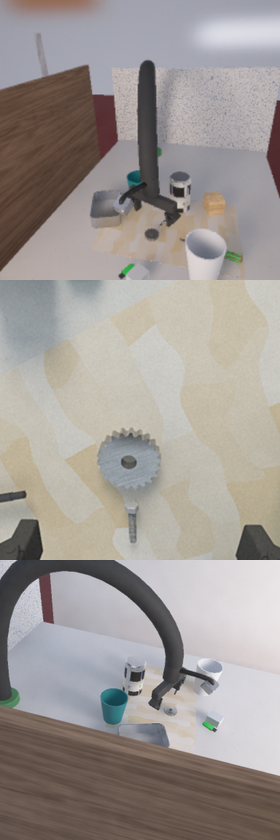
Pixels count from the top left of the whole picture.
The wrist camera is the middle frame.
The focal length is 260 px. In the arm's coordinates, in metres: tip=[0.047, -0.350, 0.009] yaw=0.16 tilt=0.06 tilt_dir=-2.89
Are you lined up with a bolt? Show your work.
Bolt: at (132, 519)
Going straight down, the gripper lands at: (141, 482)
Gap right in the image ≈ -0.006 m
Gap up in the image ≈ -0.028 m
Image right, in the arm's axes = (cos(yaw), sin(yaw)) = (cos(0.16), sin(0.16)) = (0.987, 0.159)
Image up, in the arm's axes = (-sin(yaw), cos(yaw)) = (-0.159, 0.987)
Move = gap right · image right + gap up · image up = -0.006 · (0.987, 0.159) + (-0.028) · (-0.159, 0.987) = (-0.001, -0.029) m
Goal = tip + move = (0.047, -0.350) + (-0.001, -0.029) = (0.046, -0.379) m
Distance to move = √((-0.001)² + (-0.029)²) = 0.029 m
Lined up (within 0.02 m)? 0.029 ≥ 0.02, so no
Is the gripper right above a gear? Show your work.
Gear: at (131, 447)
Going straight down, the gripper lands at: (141, 482)
Gap right in the image ≈ -0.009 m
Gap up in the image ≈ 0.033 m
Image right, in the arm's axes = (cos(yaw), sin(yaw)) = (cos(0.16), sin(0.16)) = (0.987, 0.159)
Image up, in the arm's axes = (-sin(yaw), cos(yaw)) = (-0.159, 0.987)
Move = gap right · image right + gap up · image up = -0.009 · (0.987, 0.159) + 0.033 · (-0.159, 0.987) = (-0.014, 0.031) m
Goal = tip + move = (0.047, -0.350) + (-0.014, 0.031) = (0.033, -0.319) m
Distance to move = √((-0.014)² + 0.031²) = 0.034 m
Lined up (within 0.02 m)? 0.034 ≥ 0.02, so no
